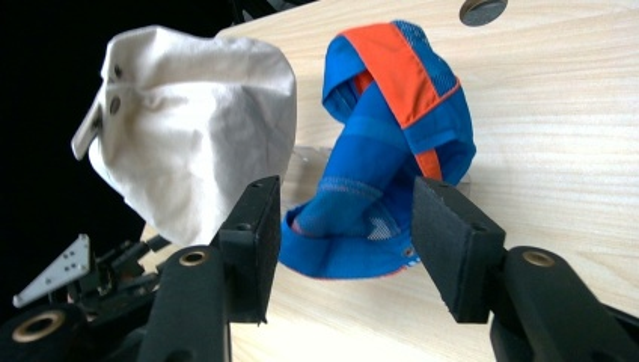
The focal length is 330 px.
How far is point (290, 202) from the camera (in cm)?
43.5
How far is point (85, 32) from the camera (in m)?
1.070
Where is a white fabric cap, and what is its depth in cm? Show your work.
Pixel: (195, 136)
Endpoints: (152, 225), (223, 38)
Size in pixels = sqrt((223 - 152)^2 + (225 - 38)^2) = 200 px
Real size ≈ 16.5 cm
Depth = focal length * real size / size in pixels = 330 * 16.5 / 200 = 27.2 cm
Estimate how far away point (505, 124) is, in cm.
31.5
